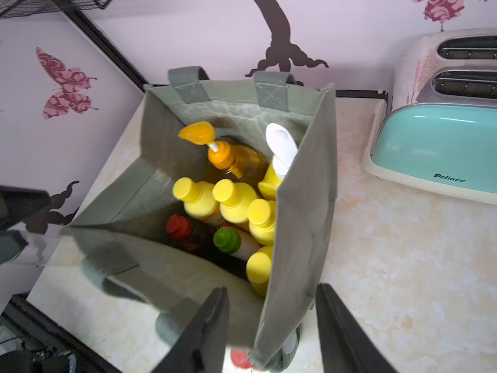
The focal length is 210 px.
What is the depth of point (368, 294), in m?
0.381
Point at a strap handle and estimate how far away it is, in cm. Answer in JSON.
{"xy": [271, 82], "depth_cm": 22.6}
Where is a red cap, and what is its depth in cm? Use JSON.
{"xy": [178, 226], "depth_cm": 30.3}
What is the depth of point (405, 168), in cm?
38.6
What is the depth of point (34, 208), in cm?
21.1
